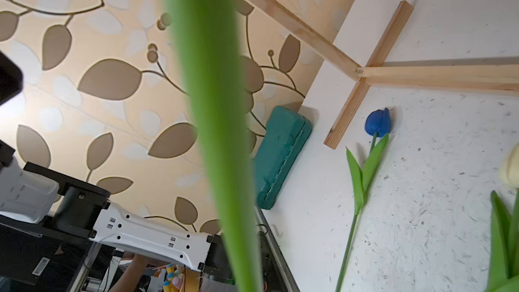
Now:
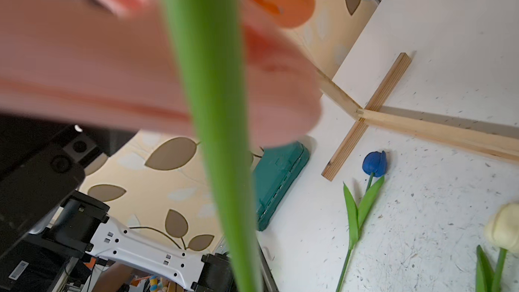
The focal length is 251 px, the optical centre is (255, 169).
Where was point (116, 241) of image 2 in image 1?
[119, 226]
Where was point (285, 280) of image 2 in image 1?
[294, 254]
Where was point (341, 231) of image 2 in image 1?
[347, 198]
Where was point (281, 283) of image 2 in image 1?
[290, 258]
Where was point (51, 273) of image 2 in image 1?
[71, 267]
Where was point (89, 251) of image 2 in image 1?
[93, 237]
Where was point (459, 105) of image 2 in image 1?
[467, 45]
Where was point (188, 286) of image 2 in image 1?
[195, 267]
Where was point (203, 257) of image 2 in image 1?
[209, 238]
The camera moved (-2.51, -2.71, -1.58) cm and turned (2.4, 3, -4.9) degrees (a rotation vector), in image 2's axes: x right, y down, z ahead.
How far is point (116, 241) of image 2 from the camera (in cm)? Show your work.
Match in image 1: (119, 226)
Lens distortion: small, but non-square pixels can throw off triangulation
Depth ~ 45.2 cm
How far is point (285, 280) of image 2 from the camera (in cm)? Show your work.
Match in image 1: (294, 254)
Lens distortion: small, but non-square pixels can throw off triangulation
Depth ~ 50.9 cm
